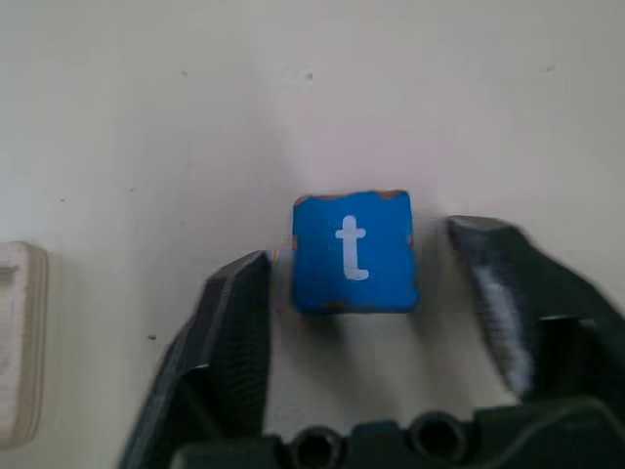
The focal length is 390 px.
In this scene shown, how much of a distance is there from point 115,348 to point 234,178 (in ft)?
0.196

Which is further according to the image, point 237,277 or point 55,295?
point 55,295

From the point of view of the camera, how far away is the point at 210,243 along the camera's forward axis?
115 millimetres

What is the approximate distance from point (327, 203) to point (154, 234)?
0.180 ft

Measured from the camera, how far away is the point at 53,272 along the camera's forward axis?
11.5 cm

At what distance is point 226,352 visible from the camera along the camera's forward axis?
0.231 ft

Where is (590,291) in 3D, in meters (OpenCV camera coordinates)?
(0.049, 0.010, 0.066)

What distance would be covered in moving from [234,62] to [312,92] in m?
0.030

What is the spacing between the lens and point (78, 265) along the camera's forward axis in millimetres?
115

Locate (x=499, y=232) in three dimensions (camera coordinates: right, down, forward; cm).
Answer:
(4.0, 0.0, 8.0)

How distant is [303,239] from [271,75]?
0.207 feet

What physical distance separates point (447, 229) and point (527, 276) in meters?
0.032

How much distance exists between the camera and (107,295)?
4.42 inches

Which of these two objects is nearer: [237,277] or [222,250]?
[237,277]

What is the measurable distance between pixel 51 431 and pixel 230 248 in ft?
0.222

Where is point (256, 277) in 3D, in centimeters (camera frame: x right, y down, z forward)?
(-1.2, 1.0, 9.2)

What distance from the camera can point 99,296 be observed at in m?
0.112

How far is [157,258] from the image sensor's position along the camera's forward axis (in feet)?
0.378

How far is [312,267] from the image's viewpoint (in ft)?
0.317

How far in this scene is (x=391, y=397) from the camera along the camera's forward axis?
9.5cm

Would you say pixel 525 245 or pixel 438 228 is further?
pixel 438 228
